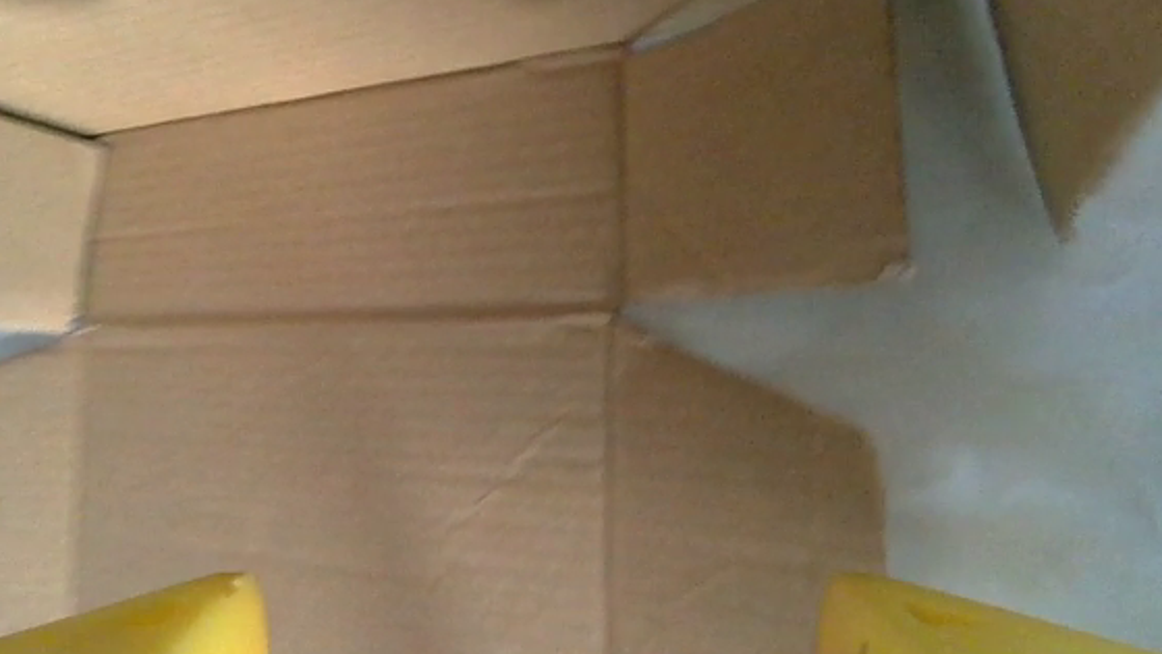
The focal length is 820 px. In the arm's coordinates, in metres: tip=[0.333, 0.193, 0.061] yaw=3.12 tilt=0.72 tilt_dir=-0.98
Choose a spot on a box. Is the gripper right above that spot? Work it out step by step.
Box: at (420, 113)
Where the gripper would land: (676, 545)
Gap right in the image ≈ -0.052 m
Gap up in the image ≈ 0.084 m
Image right, in the arm's axes = (cos(yaw), sin(yaw)) = (cos(3.12), sin(3.12)) = (-1.000, 0.022)
Image up, in the arm's axes = (-sin(yaw), cos(yaw)) = (-0.022, -1.000)
Move = gap right · image right + gap up · image up = -0.052 · (-1.000, 0.022) + 0.084 · (-0.022, -1.000) = (0.050, -0.085) m
New position = tip + move = (0.333, 0.193) + (0.050, -0.085) = (0.383, 0.108) m
Distance to move = √(0.050² + (-0.085)²) = 0.099 m
Lined up (within 0.02 m)? 0.099 ≥ 0.02, so no
